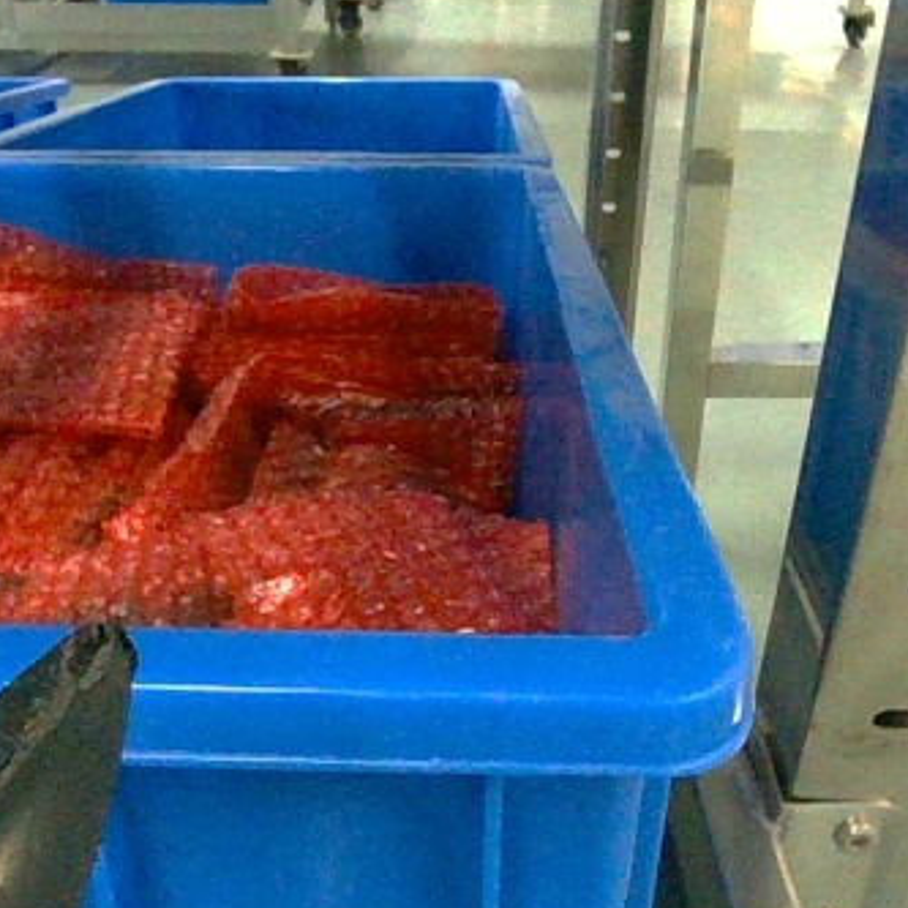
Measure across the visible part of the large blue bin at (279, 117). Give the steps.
Physical size ~ 35.0 cm
Endpoints: (64, 112), (536, 123)
Apparent size = sqrt((536 - 64)**2 + (123 - 112)**2) = 472 px
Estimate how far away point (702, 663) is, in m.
0.174
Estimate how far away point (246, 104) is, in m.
1.018
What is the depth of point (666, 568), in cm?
20.1
